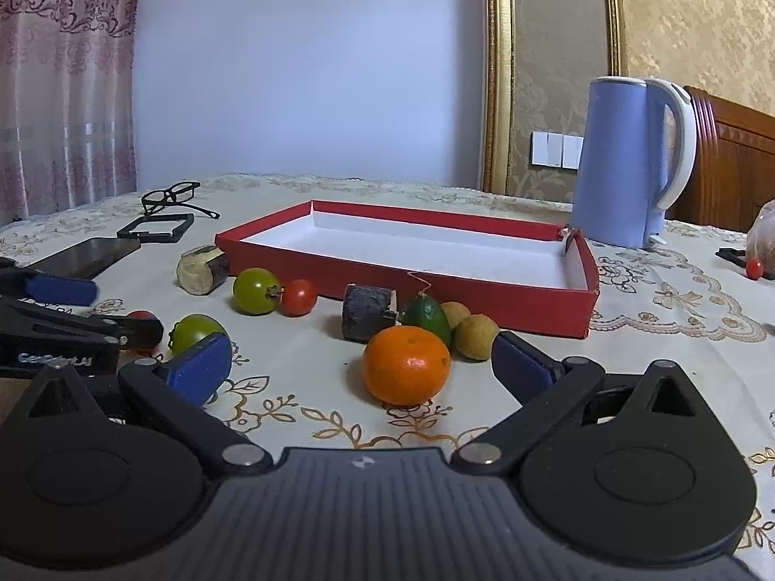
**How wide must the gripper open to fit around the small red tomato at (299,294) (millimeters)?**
roughly 25 mm

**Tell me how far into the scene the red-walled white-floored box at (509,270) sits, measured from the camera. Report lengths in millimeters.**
roughly 370 mm

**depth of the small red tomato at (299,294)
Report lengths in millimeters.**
roughly 279 mm

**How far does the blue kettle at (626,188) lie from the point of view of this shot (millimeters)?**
roughly 448 mm

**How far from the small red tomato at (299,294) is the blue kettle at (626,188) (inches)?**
roughly 17.4 in

